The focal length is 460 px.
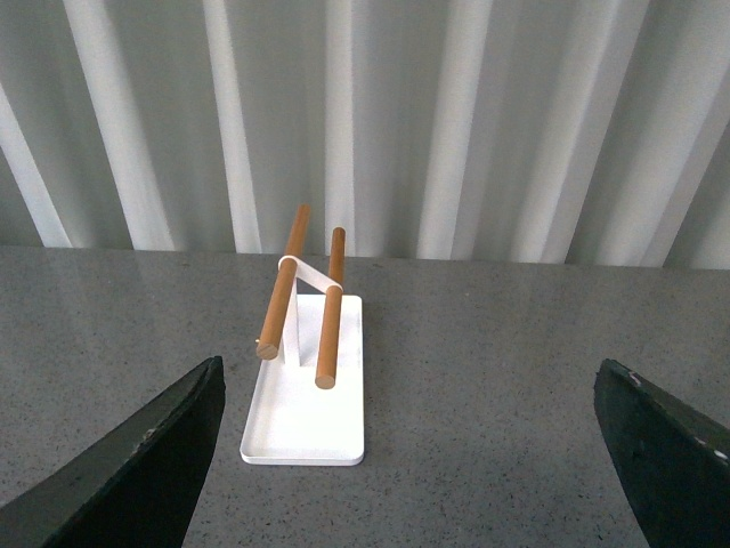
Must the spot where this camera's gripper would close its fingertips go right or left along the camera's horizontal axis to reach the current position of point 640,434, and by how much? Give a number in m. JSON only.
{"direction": "right", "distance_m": 0.043}

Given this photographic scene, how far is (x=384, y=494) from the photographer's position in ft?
1.22

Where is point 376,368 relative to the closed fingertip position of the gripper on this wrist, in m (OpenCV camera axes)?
(0.005, 0.074, 0.396)

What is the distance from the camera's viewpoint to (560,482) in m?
0.39

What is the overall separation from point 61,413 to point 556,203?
65.3 centimetres

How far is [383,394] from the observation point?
46.5 centimetres

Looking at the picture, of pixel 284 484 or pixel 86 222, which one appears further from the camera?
pixel 86 222

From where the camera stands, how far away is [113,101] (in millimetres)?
562

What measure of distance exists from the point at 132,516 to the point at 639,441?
0.09 meters

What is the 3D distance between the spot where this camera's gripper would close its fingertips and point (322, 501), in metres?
0.31

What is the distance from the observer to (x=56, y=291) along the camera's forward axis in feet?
1.98

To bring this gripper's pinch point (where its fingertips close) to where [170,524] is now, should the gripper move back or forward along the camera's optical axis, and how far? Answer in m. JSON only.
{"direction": "back", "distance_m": 0.023}

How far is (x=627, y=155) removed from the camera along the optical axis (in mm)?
655

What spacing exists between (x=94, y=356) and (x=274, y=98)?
0.38 m

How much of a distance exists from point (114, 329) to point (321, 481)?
1.063ft

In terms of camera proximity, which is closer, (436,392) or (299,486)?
(299,486)

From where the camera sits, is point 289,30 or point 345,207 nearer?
point 289,30

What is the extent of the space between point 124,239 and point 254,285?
25.9 centimetres

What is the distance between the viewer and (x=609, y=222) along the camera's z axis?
27.86 inches

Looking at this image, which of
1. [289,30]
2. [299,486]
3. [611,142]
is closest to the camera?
[299,486]

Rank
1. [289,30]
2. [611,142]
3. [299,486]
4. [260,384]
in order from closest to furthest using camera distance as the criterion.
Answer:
[299,486] < [260,384] < [289,30] < [611,142]

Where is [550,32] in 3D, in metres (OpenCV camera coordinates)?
(0.230, -0.307, 0.559)

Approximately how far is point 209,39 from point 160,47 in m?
0.07

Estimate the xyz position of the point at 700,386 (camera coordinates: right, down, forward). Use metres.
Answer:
(0.370, 0.116, 0.495)

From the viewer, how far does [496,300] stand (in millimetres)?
623

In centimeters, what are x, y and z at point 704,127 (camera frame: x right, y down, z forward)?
(44.4, -20.0, 58.9)

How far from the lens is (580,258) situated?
75.2cm
